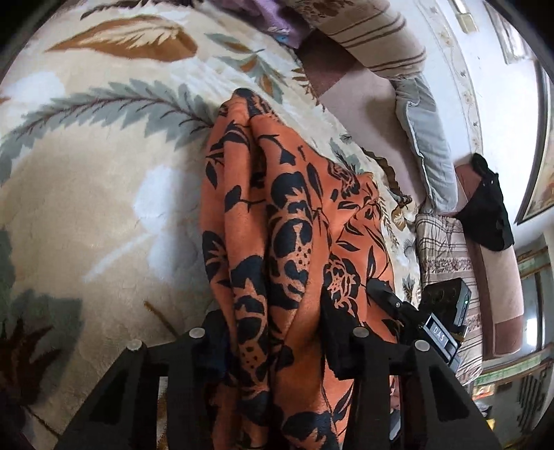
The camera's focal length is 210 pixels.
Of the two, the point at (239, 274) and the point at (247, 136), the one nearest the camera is the point at (239, 274).
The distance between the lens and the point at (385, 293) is 18 centimetres.
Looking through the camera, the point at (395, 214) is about 59 centimetres away.
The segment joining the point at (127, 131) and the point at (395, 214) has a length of 68 centimetres.
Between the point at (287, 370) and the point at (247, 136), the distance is 12 centimetres.
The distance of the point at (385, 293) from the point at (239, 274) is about 16 centimetres.
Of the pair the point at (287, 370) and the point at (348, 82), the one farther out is the point at (348, 82).
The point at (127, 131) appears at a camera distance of 10 centimetres.
